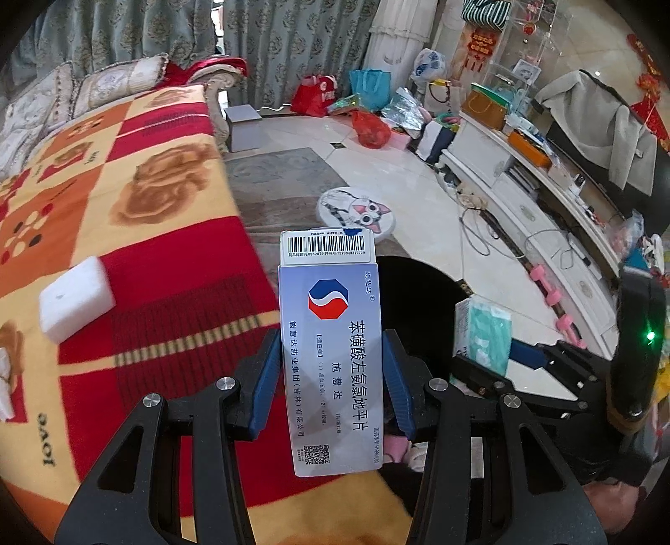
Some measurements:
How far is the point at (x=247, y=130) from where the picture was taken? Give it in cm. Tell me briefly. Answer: Approximately 119.0 centimeters.
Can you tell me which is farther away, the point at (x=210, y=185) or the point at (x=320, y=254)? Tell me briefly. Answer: Probably the point at (x=210, y=185).
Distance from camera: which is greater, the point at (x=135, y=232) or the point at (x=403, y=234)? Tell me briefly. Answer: Looks like the point at (x=403, y=234).
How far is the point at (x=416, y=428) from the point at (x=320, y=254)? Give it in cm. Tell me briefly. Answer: About 8.1 centimeters apart.
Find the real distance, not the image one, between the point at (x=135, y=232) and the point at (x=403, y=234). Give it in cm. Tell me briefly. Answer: Best guess: 100.8 centimeters.
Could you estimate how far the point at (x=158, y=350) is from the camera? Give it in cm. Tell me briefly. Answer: Approximately 17.1 centimeters.
